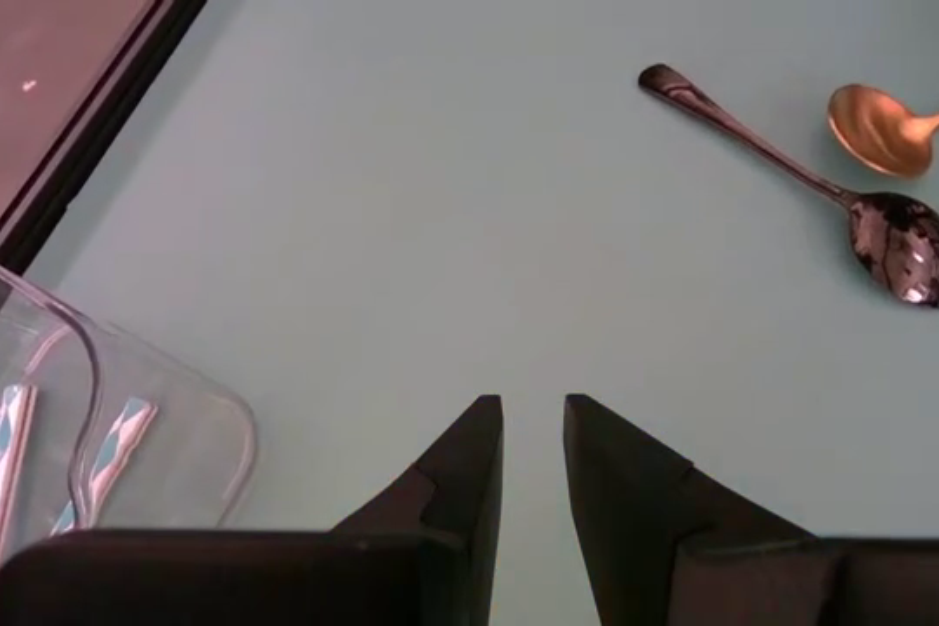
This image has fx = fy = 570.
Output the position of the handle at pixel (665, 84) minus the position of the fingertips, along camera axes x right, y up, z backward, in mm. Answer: (82, 134, -165)
